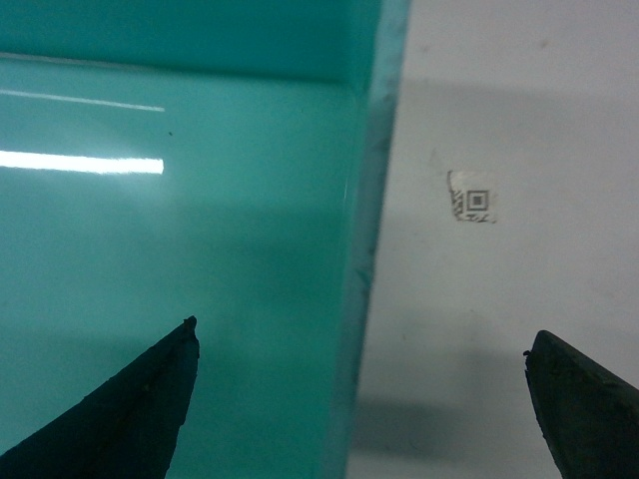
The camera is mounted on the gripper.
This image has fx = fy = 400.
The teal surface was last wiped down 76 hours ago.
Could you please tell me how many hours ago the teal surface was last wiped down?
76 hours ago.
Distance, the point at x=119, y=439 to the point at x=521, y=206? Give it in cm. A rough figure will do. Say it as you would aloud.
fourteen centimetres
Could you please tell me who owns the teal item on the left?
I can't tell from the photo who owns it.
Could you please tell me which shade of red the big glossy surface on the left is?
It isn't red; it's teal.
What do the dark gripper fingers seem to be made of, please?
Possibly black plastic or rubber.
